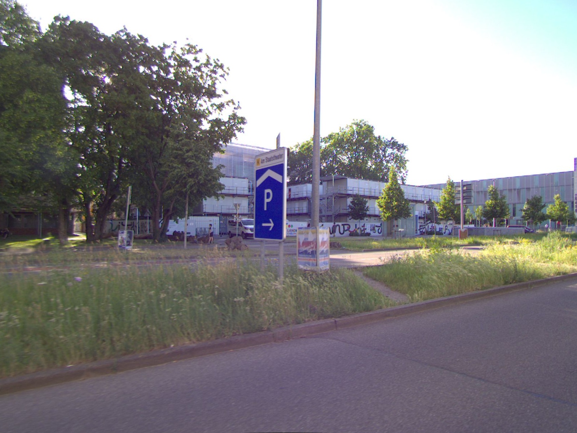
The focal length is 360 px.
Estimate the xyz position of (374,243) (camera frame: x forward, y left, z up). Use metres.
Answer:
(23.44, -5.66, -1.70)

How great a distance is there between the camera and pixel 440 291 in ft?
21.6

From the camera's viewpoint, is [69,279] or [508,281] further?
[508,281]

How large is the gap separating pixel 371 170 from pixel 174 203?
4988 centimetres

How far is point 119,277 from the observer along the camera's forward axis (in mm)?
5022

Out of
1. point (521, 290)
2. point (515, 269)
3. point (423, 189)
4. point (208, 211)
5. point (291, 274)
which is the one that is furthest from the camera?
point (423, 189)

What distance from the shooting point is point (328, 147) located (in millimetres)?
73137

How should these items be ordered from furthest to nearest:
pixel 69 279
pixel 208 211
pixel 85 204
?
1. pixel 208 211
2. pixel 85 204
3. pixel 69 279

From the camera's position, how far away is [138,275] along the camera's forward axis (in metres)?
5.55

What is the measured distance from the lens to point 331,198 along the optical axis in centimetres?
5343

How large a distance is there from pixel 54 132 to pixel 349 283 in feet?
67.8

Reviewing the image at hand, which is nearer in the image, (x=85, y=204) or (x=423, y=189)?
(x=85, y=204)

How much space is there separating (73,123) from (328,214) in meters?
39.9

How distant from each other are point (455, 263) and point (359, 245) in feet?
49.3

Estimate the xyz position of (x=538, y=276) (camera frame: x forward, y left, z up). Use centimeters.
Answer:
(845, -596, -137)

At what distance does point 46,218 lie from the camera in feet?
165

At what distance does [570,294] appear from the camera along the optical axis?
23.2ft

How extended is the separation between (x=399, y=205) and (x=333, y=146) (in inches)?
1747

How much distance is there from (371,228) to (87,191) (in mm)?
42022

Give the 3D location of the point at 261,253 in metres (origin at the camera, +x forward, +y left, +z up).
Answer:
(18.27, 1.38, -1.84)

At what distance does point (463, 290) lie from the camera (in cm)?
677

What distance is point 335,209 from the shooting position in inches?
2076

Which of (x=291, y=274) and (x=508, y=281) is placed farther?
(x=508, y=281)
